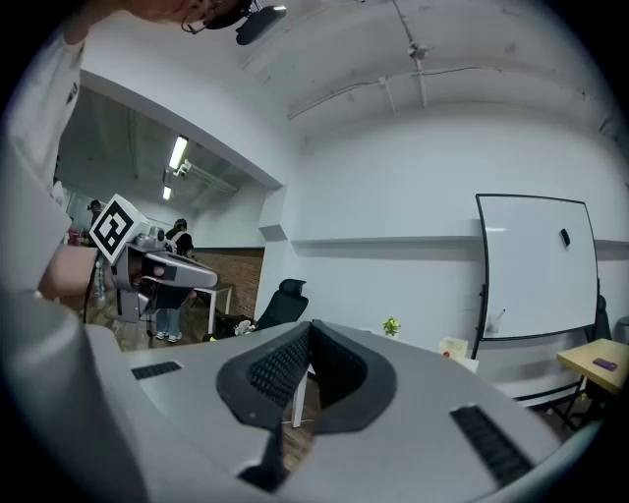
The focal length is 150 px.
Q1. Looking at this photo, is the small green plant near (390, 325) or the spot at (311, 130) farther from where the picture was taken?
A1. The spot at (311, 130) sits farther back.

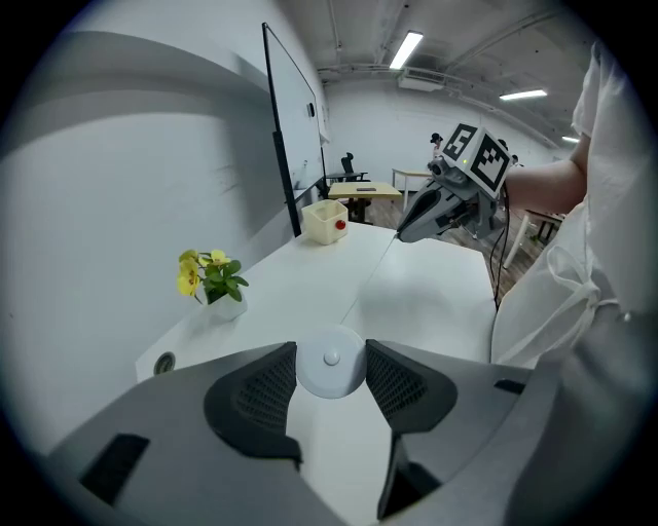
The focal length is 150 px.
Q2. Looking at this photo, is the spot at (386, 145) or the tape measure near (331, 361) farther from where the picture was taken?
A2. The spot at (386, 145) sits farther back.

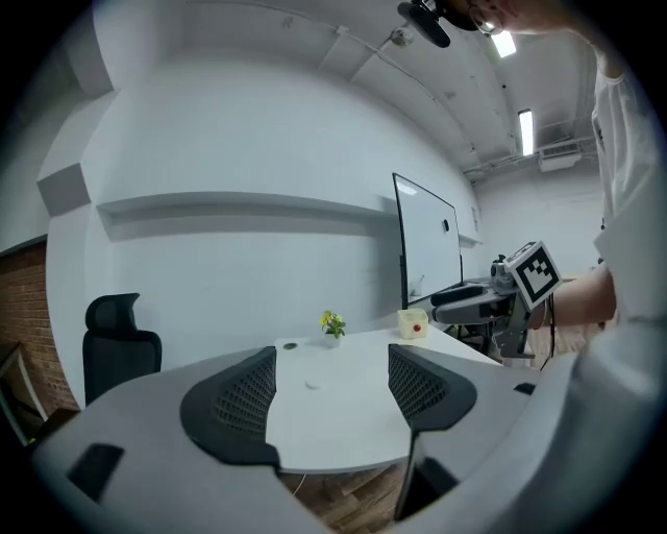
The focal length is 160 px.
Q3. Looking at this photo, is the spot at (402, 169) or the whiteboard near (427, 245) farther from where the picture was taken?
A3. The spot at (402, 169) sits farther back.

